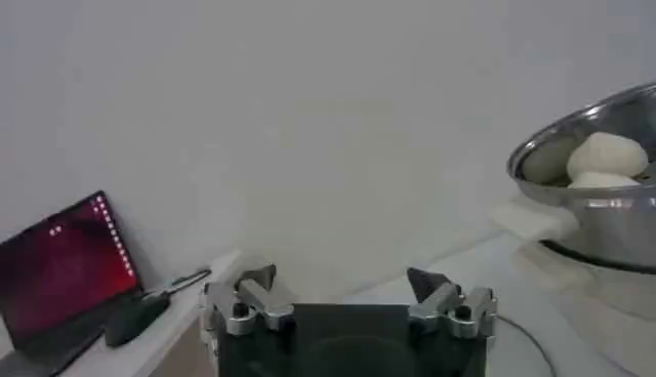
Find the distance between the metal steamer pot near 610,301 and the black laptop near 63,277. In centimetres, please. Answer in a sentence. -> The metal steamer pot near 610,301 and the black laptop near 63,277 sit about 99.4 cm from each other.
